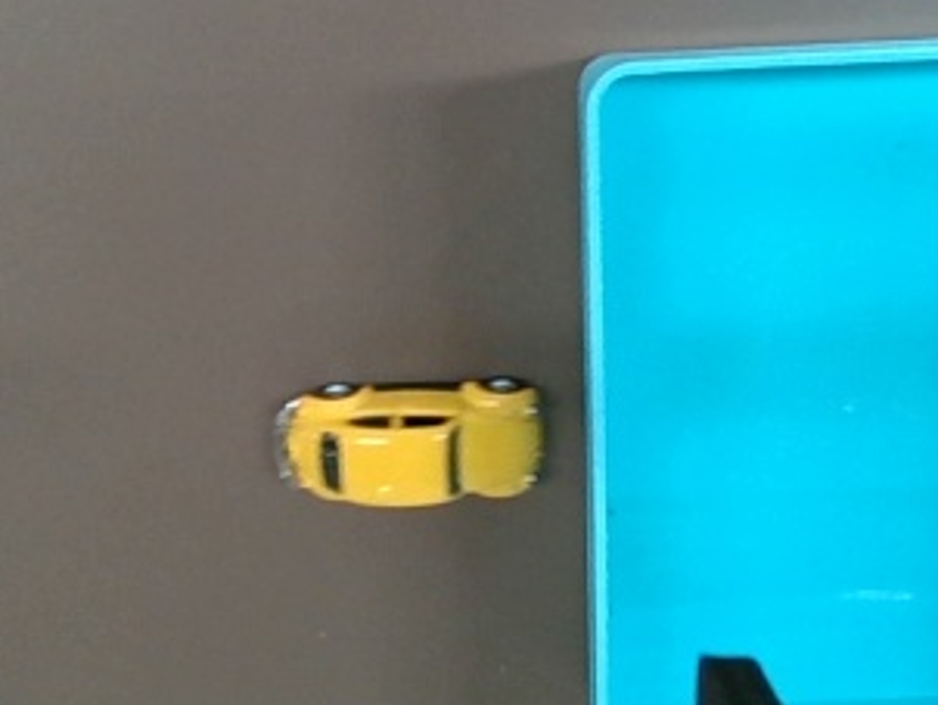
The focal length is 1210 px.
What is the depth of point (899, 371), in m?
0.507
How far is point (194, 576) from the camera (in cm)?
53.3
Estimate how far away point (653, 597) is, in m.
0.535
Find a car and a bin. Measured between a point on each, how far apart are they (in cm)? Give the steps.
Car: pixel (411, 439), depth ≈ 47.5 cm
Bin: pixel (892, 392), depth ≈ 50.9 cm
Offset across the image ≈ 20.4 cm
Depth offset = 50.9 − 47.5 = 3.4 cm
Straight-line distance = √(offset across the image² + depth offset²) = √(20.4² + 3.4²) = 20.7 cm
